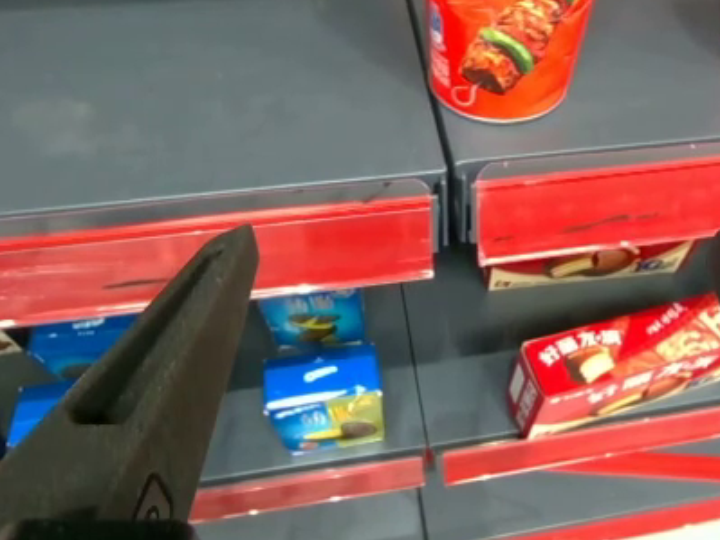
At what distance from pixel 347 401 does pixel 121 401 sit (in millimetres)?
438

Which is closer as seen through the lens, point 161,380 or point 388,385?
point 161,380

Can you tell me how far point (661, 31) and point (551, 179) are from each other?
0.12 meters

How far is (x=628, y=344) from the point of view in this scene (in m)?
0.51

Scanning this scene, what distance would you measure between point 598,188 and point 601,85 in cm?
5.9

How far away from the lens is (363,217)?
0.25 metres

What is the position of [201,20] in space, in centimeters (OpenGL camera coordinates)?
(-8.0, 12.8, -31.5)

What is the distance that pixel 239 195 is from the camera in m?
0.25

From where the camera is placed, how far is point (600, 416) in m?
0.58

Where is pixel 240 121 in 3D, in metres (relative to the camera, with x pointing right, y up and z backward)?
(-0.052, 0.067, -0.275)

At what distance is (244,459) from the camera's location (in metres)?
0.60

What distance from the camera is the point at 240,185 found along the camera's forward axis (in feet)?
0.83

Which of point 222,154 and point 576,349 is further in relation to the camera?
point 576,349

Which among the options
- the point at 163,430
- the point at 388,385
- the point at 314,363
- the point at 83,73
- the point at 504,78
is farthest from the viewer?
the point at 388,385

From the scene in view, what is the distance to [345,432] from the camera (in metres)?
0.57

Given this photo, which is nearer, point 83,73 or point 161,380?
point 161,380

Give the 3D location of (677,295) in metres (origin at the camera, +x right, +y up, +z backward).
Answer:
(0.373, -0.030, -0.647)

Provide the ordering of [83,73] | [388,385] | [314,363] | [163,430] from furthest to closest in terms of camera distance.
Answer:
1. [388,385]
2. [314,363]
3. [83,73]
4. [163,430]

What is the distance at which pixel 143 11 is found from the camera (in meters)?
0.32

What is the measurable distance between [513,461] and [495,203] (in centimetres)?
42.1

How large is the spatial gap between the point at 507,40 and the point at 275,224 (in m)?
0.12

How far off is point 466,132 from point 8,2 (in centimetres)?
25.1

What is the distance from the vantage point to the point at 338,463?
1.943ft
